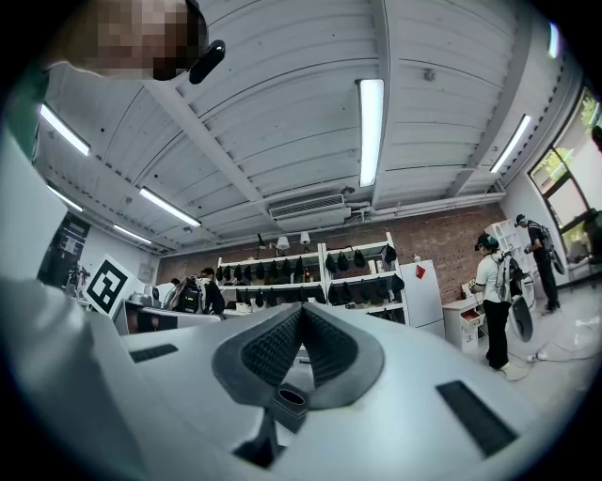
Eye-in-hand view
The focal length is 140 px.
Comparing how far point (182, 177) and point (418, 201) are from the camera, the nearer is point (182, 177).
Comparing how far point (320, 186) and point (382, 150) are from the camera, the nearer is point (382, 150).
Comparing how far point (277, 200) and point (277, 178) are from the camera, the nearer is point (277, 178).
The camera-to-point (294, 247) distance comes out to 3.13 meters.
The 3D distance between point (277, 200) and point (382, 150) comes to 1.94 meters.
